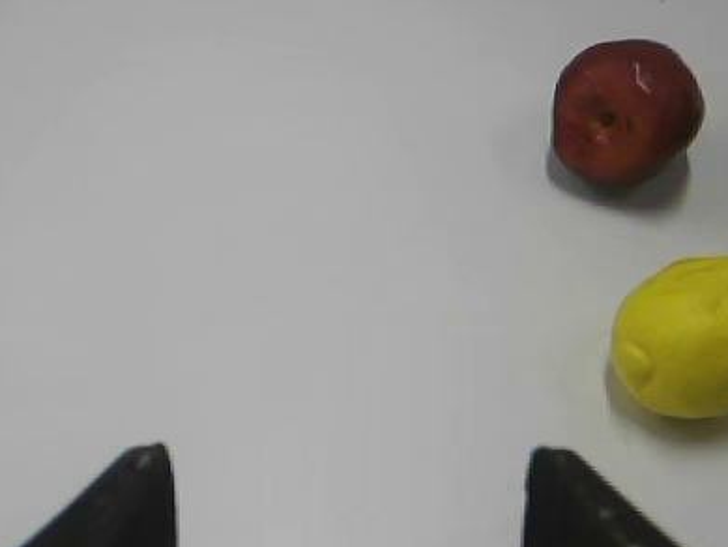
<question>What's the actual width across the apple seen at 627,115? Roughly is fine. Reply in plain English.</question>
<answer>About 7 cm.</answer>
